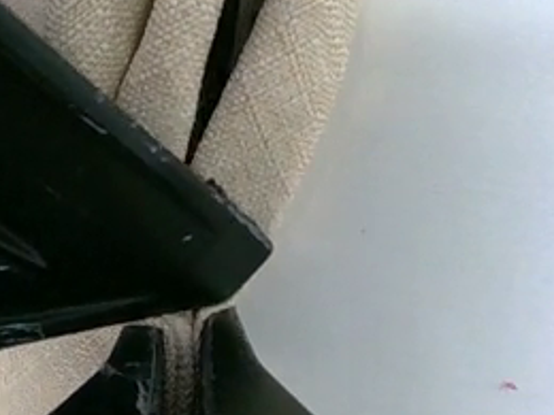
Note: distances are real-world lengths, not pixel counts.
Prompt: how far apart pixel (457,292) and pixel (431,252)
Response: 0.3 in

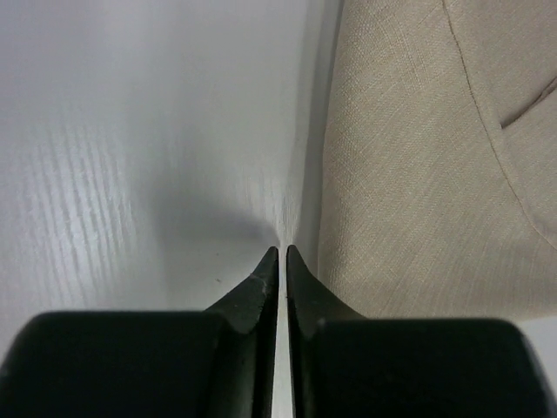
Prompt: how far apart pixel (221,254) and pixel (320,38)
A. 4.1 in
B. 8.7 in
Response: A. 4.1 in

